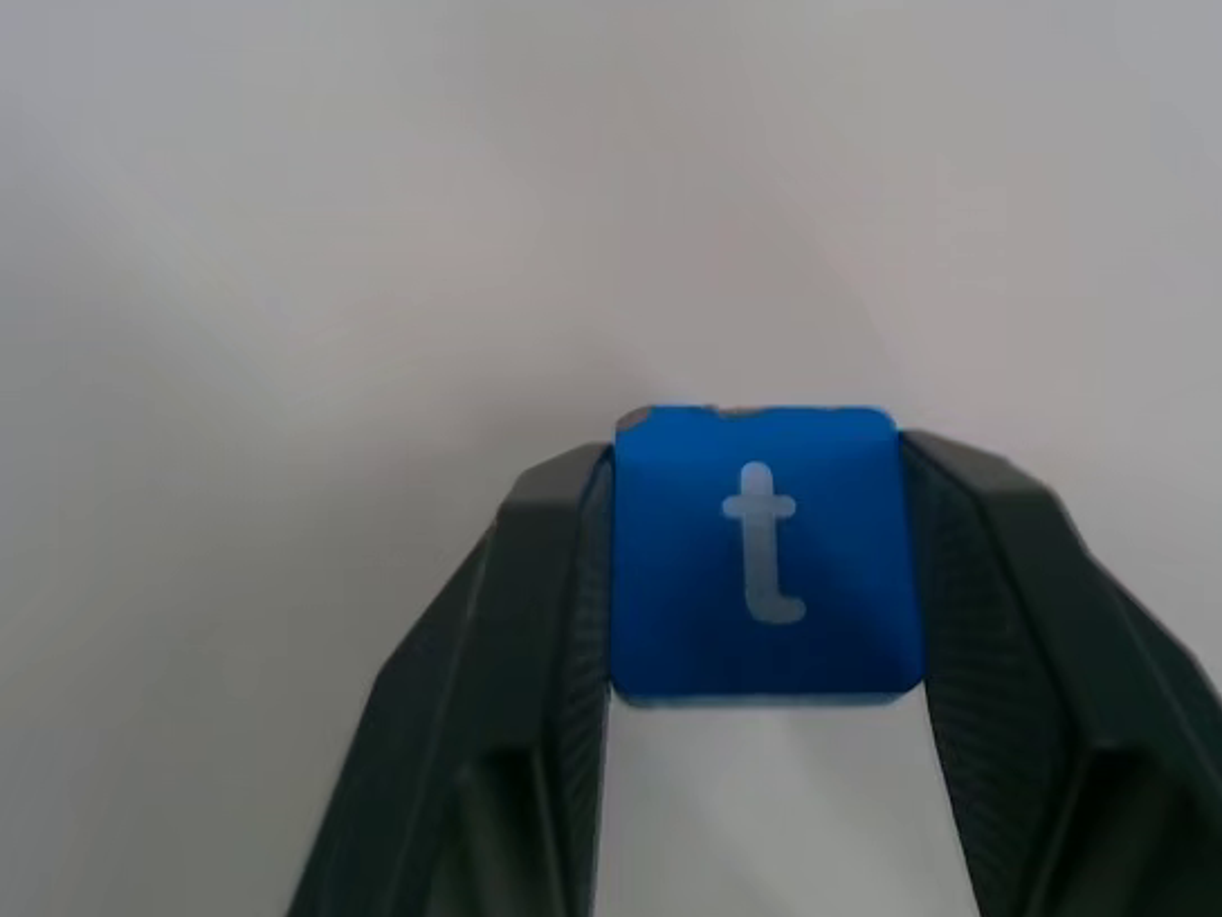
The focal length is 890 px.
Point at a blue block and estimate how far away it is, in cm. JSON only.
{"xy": [760, 527], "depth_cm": 9.3}
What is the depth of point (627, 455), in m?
0.098
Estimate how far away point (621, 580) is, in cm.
9.1
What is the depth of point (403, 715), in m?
0.062
